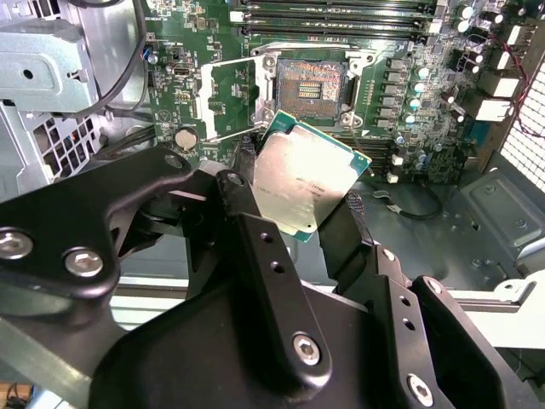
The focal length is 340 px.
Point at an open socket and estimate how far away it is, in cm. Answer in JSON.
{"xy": [310, 80], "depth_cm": 28.7}
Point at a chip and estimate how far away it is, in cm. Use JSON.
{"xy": [310, 182], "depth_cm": 14.5}
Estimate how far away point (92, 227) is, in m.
0.07
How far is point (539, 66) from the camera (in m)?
0.24
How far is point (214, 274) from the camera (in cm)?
9.6
